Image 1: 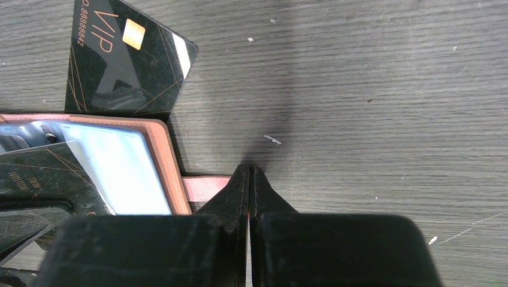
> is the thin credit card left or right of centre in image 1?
left
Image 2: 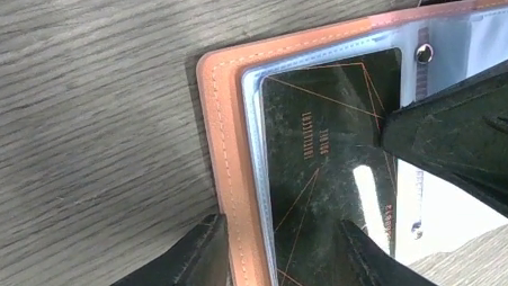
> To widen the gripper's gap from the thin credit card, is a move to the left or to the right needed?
left
